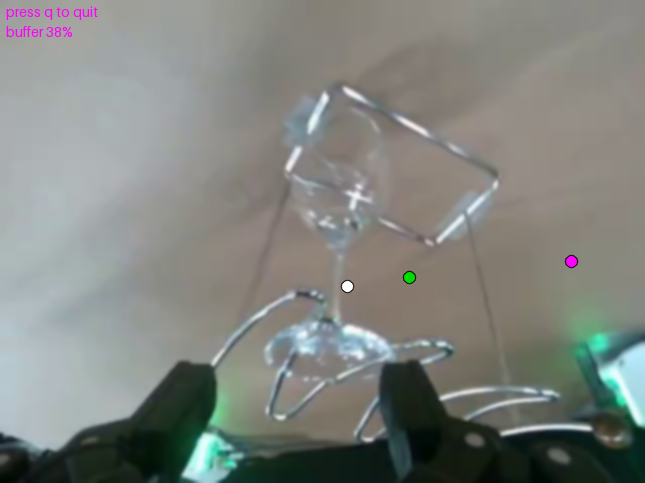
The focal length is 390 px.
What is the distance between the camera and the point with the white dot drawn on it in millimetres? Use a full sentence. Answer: The point with the white dot drawn on it is at a depth of 543 mm.
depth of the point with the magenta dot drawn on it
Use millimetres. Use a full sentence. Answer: The point with the magenta dot drawn on it is at a depth of 466 mm.
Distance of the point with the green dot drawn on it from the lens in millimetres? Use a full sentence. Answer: The distance between the lens and the point with the green dot drawn on it is 516 mm.
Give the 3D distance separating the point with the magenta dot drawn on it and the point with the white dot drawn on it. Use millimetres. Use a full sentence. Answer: Taking depth into account, the point with the magenta dot drawn on it and the point with the white dot drawn on it are 280 mm apart.
